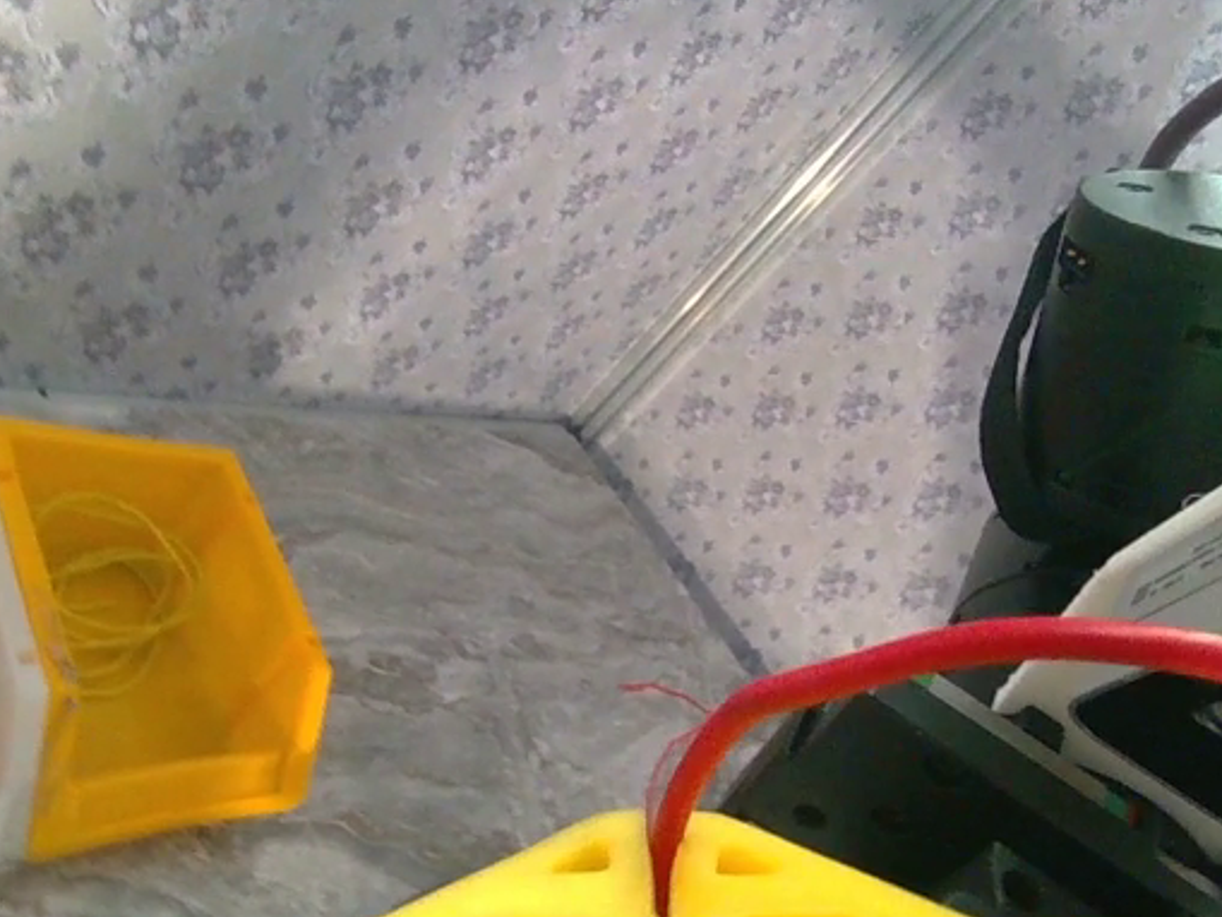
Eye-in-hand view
Measure the width of the yellow bin from the image. Give it in cm. Number only.
11.9
How big is the yellow bin along its longest side? Give it in cm. Number only.
18.4
Please report the distance between the lens and the yellow bin. Give it in cm. Number only.
45.7
